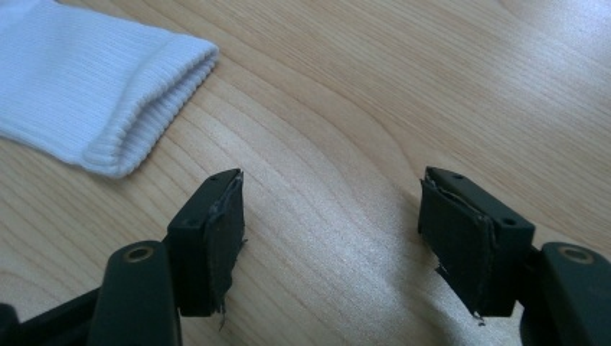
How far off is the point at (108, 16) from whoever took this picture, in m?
0.149
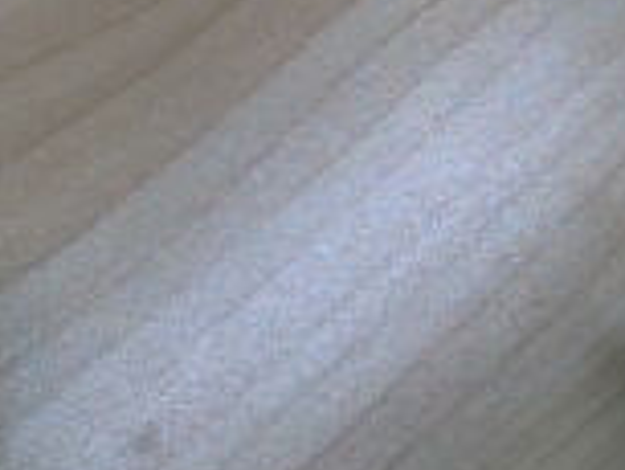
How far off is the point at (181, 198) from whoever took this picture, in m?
0.112
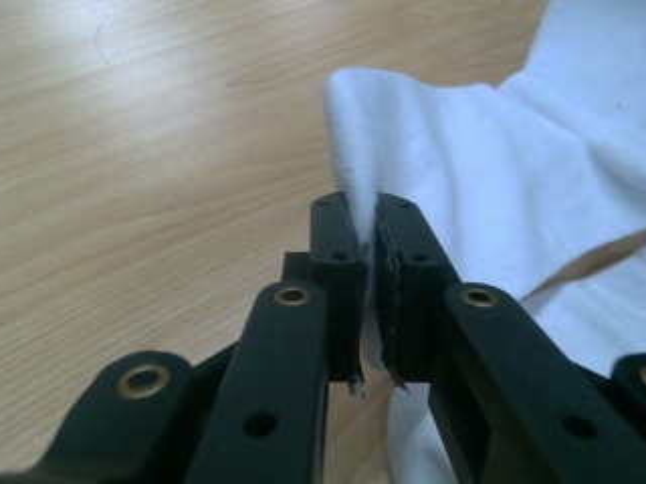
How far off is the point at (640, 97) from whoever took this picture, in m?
0.183
